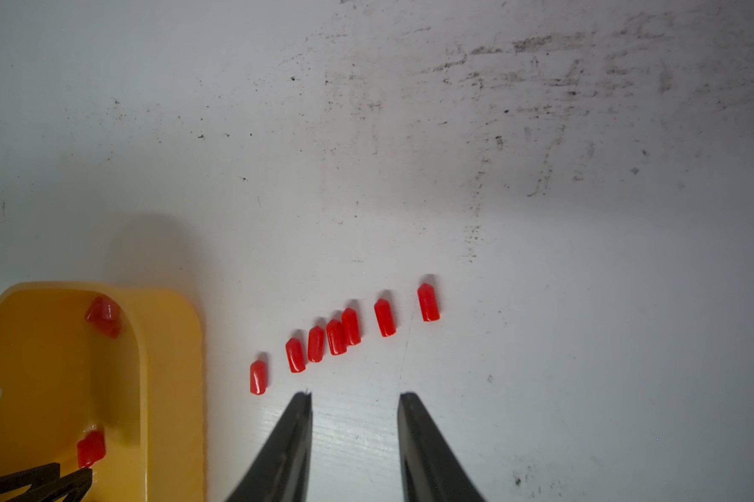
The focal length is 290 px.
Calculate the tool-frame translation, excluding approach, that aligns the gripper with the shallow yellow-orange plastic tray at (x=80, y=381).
Left: 26.1 centimetres / down: 14.4 centimetres
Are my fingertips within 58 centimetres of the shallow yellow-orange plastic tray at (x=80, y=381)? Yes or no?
Yes
